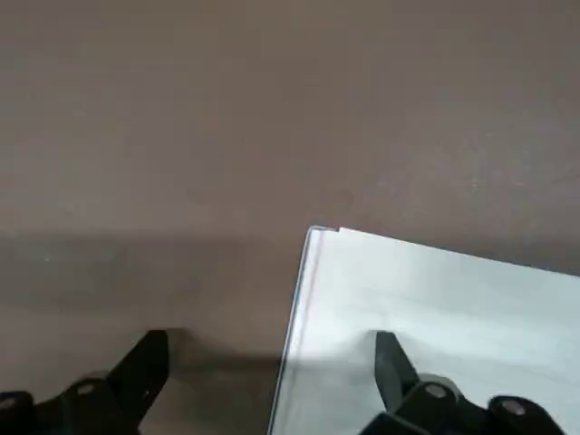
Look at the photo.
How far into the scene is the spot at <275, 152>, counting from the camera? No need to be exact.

15 centimetres or so.

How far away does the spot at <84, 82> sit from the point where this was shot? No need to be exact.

The camera is 15 centimetres from the spot at <84, 82>.

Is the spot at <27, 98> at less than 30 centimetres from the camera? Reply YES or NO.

YES.

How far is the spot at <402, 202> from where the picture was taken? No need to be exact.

Roughly 15 centimetres.

